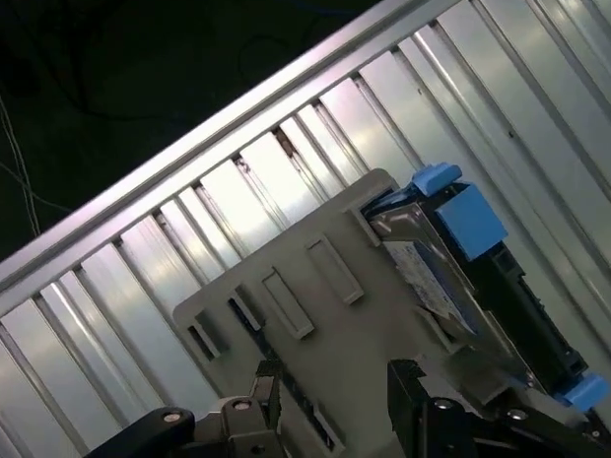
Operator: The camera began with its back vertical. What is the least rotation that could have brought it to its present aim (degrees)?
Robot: 89 deg
